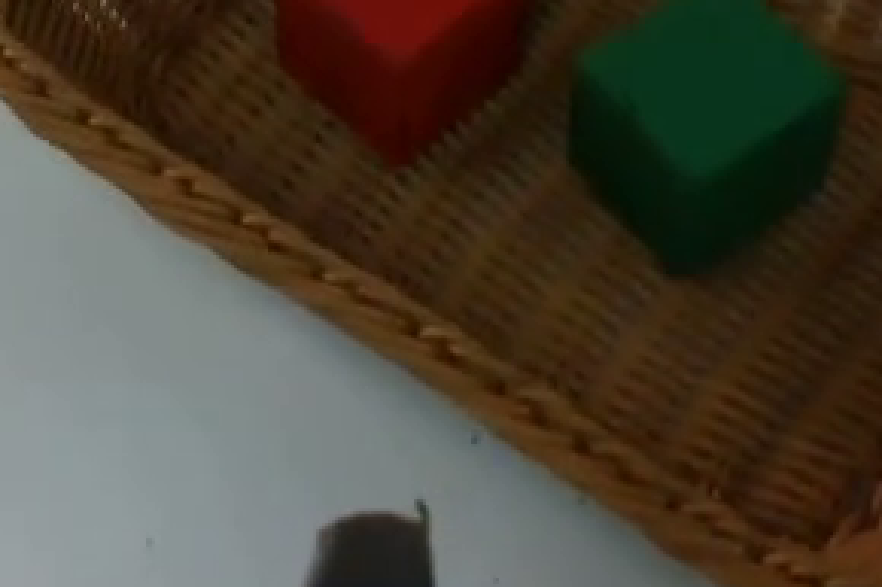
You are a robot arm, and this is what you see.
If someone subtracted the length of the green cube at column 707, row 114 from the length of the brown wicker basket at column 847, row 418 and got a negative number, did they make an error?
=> yes
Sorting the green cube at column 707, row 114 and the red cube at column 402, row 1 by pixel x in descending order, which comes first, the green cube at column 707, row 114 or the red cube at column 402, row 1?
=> the green cube
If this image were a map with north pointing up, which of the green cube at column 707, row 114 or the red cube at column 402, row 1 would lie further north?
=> the red cube
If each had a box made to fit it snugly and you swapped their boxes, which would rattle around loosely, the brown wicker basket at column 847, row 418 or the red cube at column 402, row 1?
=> the red cube
